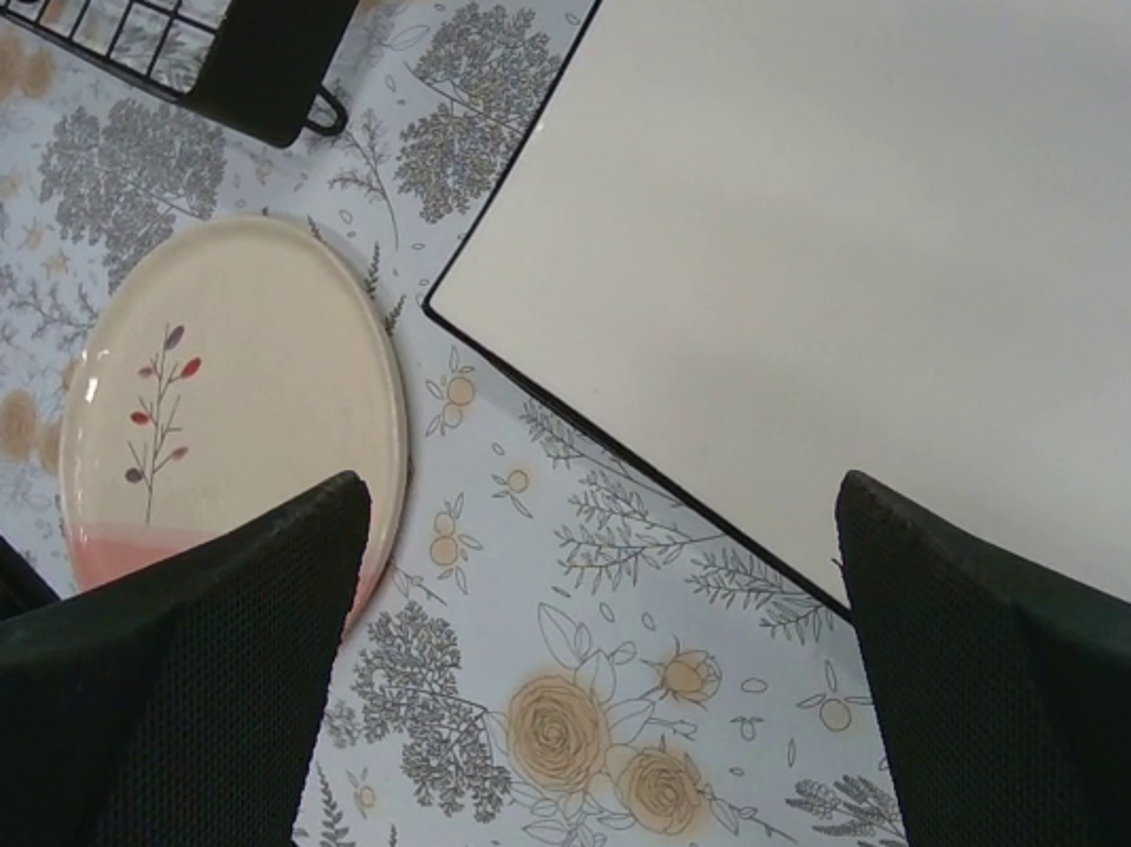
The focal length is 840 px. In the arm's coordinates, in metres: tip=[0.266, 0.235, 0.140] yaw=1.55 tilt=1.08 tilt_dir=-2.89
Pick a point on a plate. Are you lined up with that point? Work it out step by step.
Plate: at (236, 380)
Spot straight below the gripper: (744, 497)
Offset right in the image ≈ -0.238 m
Offset up in the image ≈ 0.051 m
Image right, in the arm's axes = (cos(yaw), sin(yaw)) = (cos(1.55), sin(1.55)) = (0.021, 1.000)
Image up, in the arm's axes = (-sin(yaw), cos(yaw)) = (-1.000, 0.021)
Move = offset right · image right + offset up · image up = -0.238 · (0.021, 1.000) + 0.051 · (-1.000, 0.021) = (-0.056, -0.237) m
New position = tip + move = (0.266, 0.235) + (-0.056, -0.237) = (0.210, -0.002) m
Length of the move = √((-0.056)² + (-0.237)²) = 0.244 m
Lined up (within 0.02 m)? 0.244 ≥ 0.02, so no
